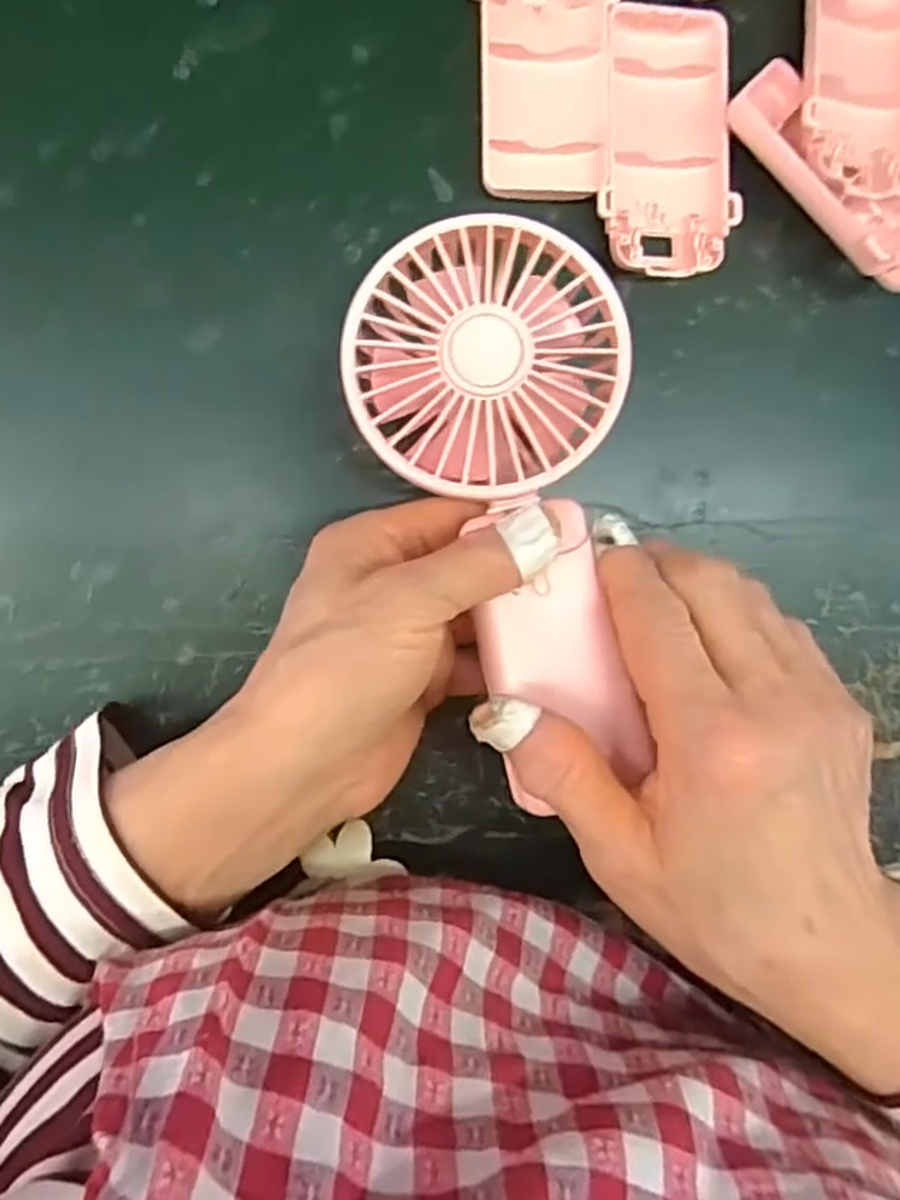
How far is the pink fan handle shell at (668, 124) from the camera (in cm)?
29.3
